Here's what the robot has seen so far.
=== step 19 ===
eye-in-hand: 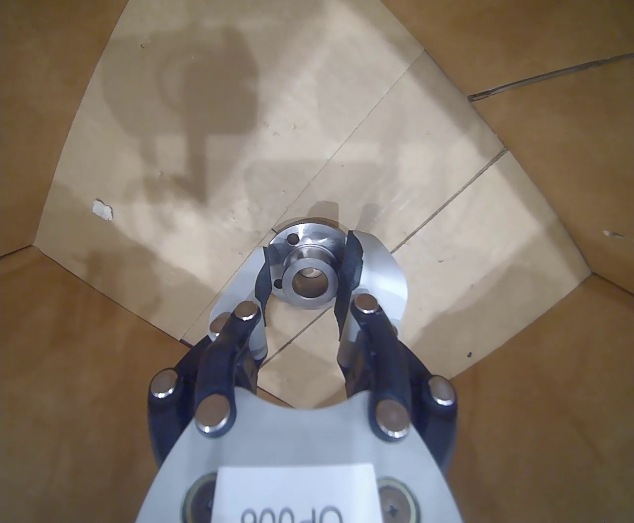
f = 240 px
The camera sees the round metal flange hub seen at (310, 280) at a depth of 0.134 m.
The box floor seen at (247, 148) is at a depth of 0.116 m.
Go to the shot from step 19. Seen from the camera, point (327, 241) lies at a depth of 0.128 m.
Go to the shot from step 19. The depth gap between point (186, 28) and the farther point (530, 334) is 0.047 m.
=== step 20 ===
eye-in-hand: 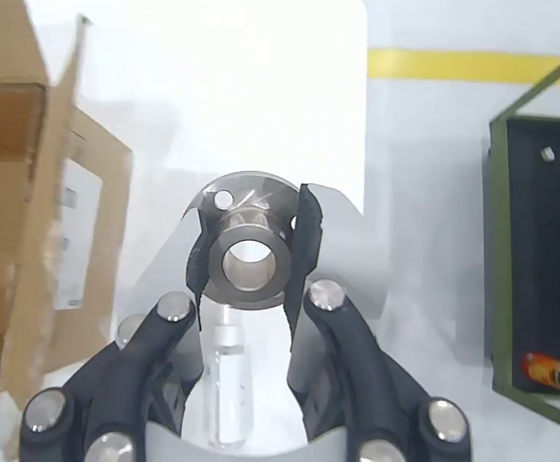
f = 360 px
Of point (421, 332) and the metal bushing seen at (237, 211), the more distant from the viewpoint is point (421, 332).
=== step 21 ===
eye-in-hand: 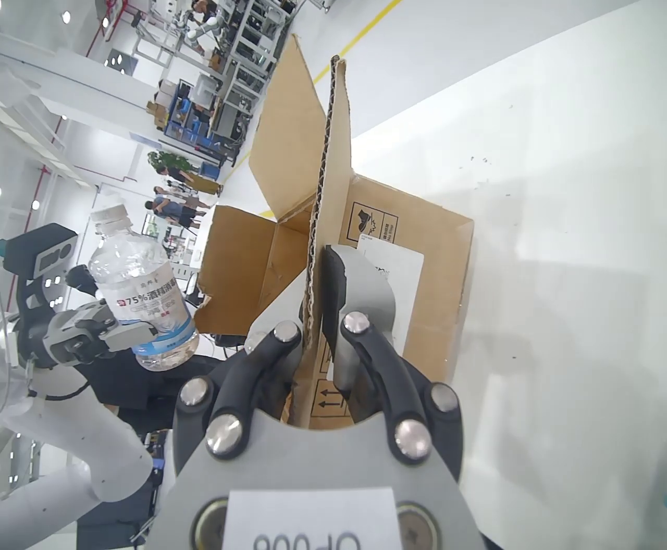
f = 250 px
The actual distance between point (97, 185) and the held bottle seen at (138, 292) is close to 7.677 m.
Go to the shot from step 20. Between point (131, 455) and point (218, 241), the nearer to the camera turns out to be point (131, 455).
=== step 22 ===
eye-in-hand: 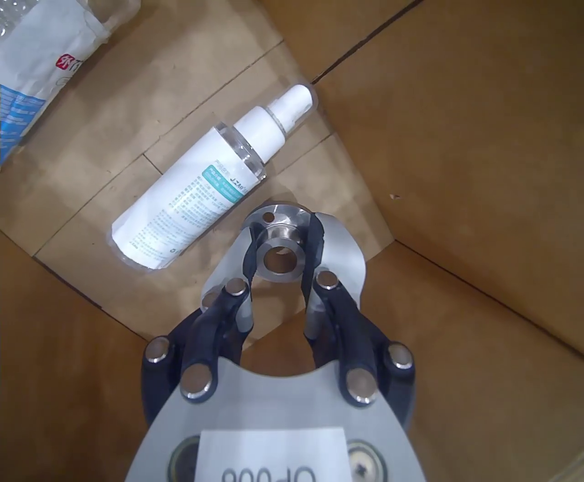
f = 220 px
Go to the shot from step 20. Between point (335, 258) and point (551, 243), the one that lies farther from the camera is point (551, 243).
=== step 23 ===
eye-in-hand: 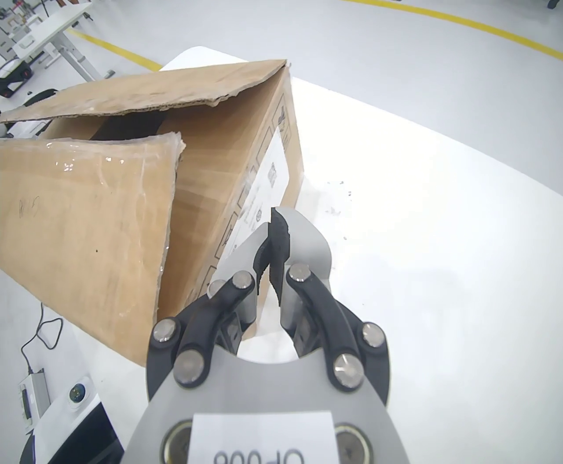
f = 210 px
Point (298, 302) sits 0.080 m from the camera.
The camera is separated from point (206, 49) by 0.545 m.
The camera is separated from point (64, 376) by 0.942 m.
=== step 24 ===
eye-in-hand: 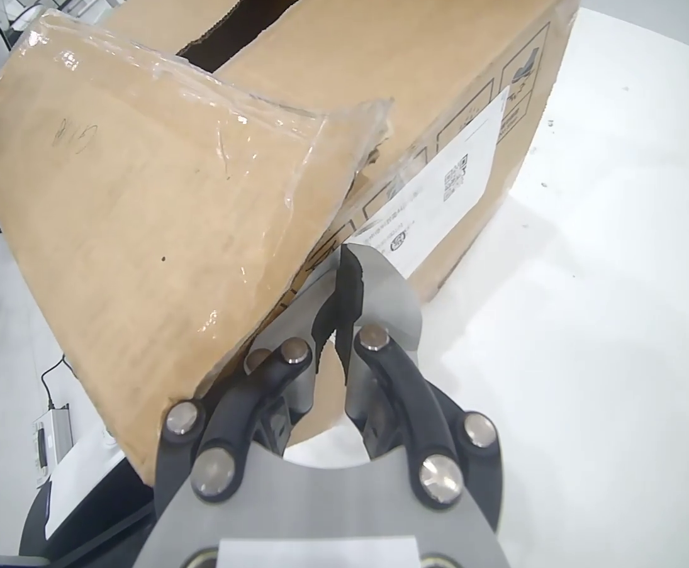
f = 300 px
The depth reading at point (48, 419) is 1.039 m.
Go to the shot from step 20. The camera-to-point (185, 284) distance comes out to 0.096 m.
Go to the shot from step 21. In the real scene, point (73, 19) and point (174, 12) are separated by 1.954 m, point to point.
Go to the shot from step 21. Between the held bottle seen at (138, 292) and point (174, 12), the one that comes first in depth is the held bottle seen at (138, 292).
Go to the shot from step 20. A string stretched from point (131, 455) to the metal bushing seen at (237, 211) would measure 0.083 m.
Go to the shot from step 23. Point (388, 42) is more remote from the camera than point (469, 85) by 0.254 m.
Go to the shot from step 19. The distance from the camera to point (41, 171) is 0.118 m.
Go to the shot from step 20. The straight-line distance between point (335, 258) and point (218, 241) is 0.044 m.
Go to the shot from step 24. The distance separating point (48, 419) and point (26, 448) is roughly 0.232 m.
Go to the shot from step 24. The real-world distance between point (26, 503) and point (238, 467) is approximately 1.705 m.
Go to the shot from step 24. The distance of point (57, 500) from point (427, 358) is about 0.867 m.
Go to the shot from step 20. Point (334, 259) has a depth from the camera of 0.100 m.
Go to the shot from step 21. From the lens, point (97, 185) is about 5.683 m away.
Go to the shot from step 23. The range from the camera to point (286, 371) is 0.057 m.
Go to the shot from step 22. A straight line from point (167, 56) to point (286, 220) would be 0.113 m long.
